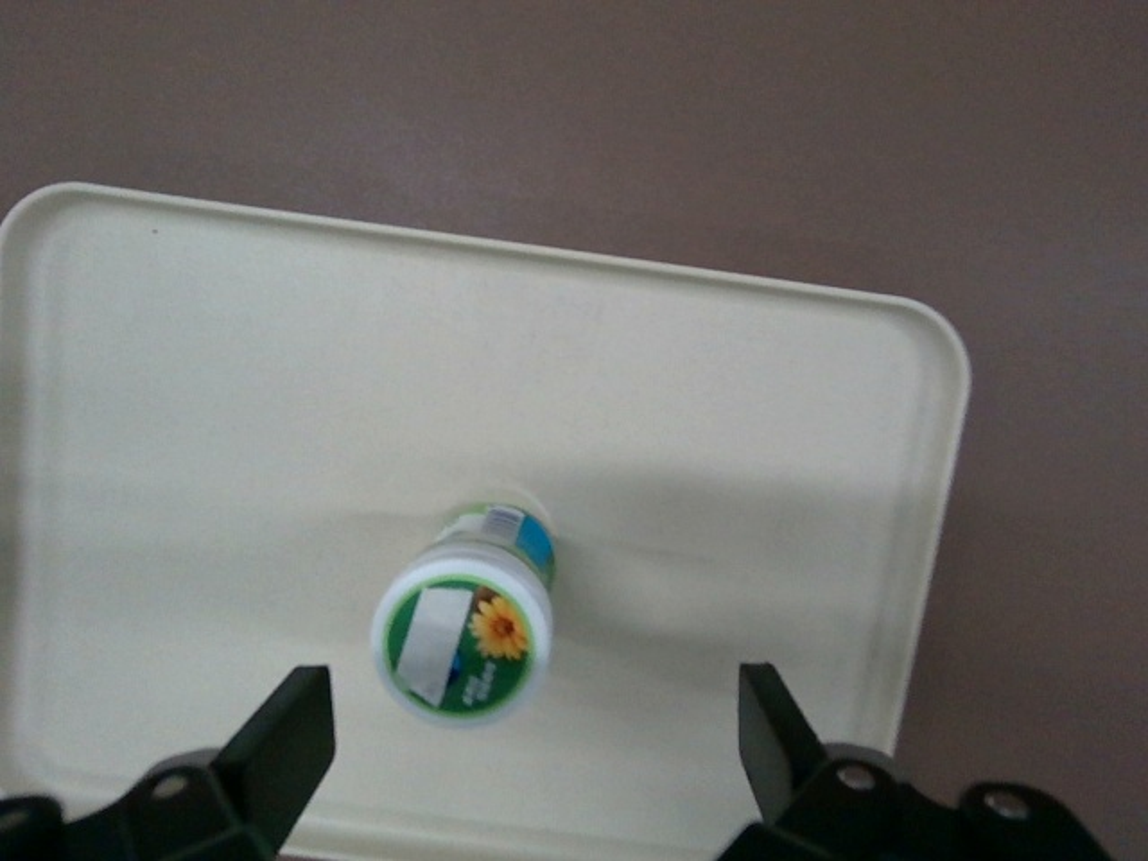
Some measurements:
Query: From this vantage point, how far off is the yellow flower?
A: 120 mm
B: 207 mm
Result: B
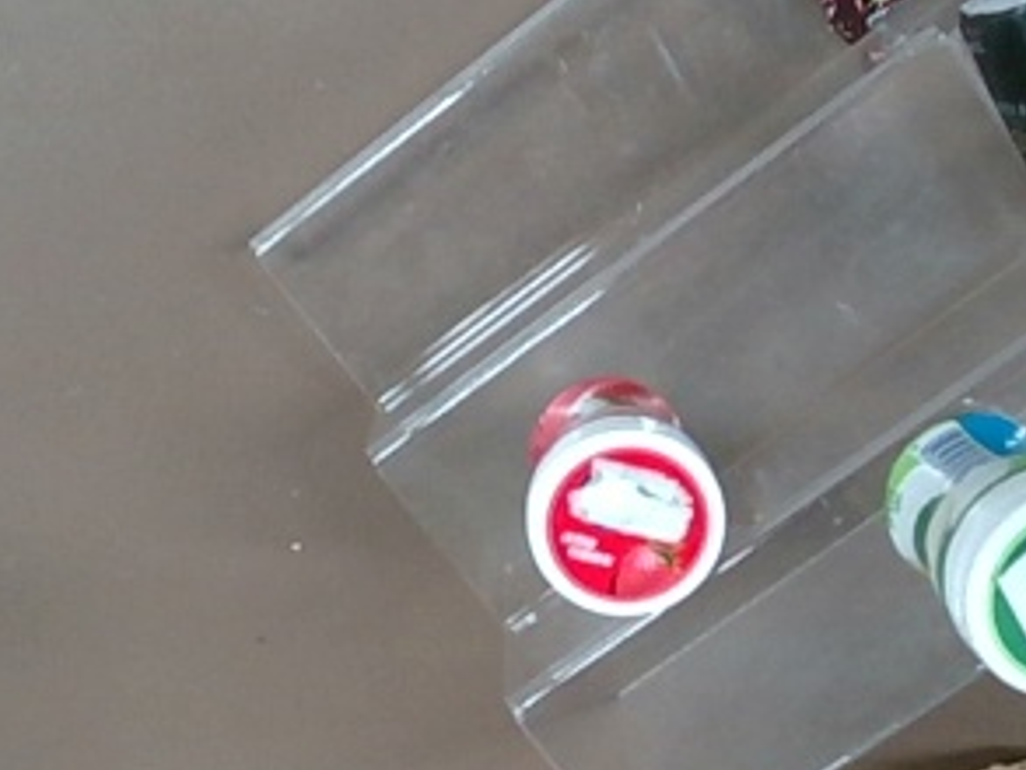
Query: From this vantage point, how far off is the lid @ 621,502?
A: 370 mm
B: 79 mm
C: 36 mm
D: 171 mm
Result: A
